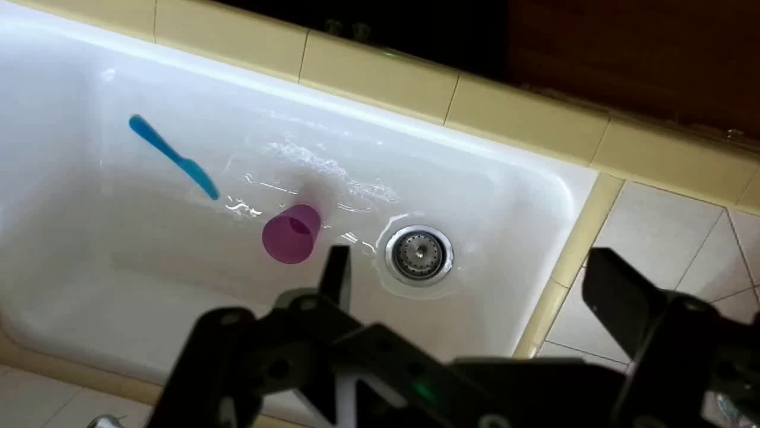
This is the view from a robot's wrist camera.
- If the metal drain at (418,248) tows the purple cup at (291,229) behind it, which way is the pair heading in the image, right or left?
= right
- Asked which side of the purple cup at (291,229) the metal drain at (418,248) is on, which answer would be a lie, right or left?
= left
